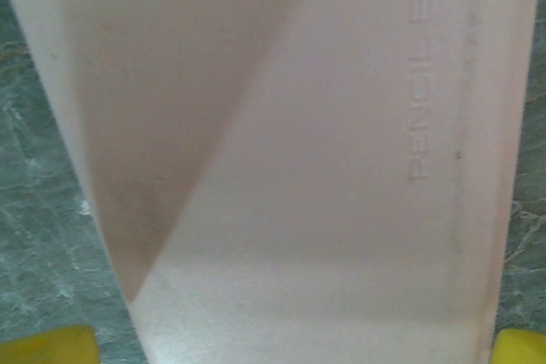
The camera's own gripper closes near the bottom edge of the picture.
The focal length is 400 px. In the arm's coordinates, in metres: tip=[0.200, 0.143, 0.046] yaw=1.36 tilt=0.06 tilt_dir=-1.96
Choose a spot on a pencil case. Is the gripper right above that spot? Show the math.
Pencil case: pixel (290, 161)
Where the gripper would land: (297, 330)
Gap right in the picture: about -0.002 m
Gap up in the picture: about 0.044 m
Picture right, in the arm's axes = (cos(yaw), sin(yaw)) = (cos(1.36), sin(1.36)) = (0.209, 0.978)
Picture up, in the arm's axes = (-sin(yaw), cos(yaw)) = (-0.978, 0.209)
Move = gap right * picture right + gap up * picture up = -0.002 * (0.209, 0.978) + 0.044 * (-0.978, 0.209) = (-0.043, 0.007) m
New position = tip + move = (0.200, 0.143) + (-0.043, 0.007) = (0.157, 0.150) m
Length of the move = sqrt((-0.043)^2 + 0.007^2) = 0.044 m
Lined up (within 0.02 m)? 0.044 >= 0.02, so no
